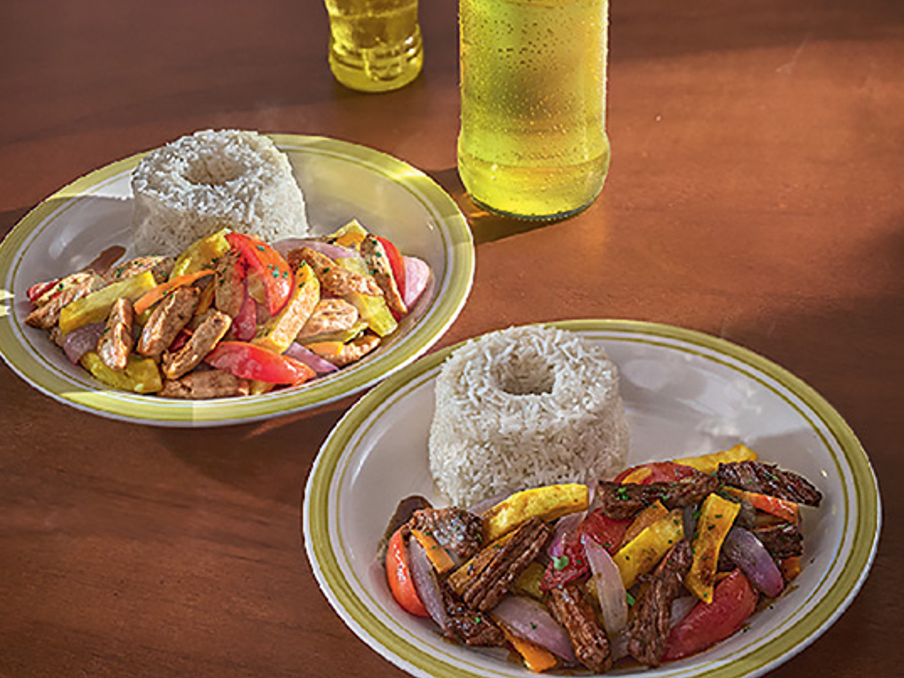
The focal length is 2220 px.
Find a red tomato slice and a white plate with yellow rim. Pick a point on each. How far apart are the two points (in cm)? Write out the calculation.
Red tomato slice: pixel (258, 364), depth: about 109.3 cm
White plate with yellow rim: pixel (662, 426), depth: about 107.8 cm
Offset in the image plane: about 19.9 cm
Depth offset = 109.3 - 107.8 = 1.5 cm
Distance = sqrt(offset in the image plane^2 + depth offset^2) = sqrt(19.9^2 + 1.5^2) = 20.0 cm
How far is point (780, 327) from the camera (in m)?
1.144
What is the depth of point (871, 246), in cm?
120.1
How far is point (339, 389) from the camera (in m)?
1.083
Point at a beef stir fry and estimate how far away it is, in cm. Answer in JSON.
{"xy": [606, 562], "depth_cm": 96.1}
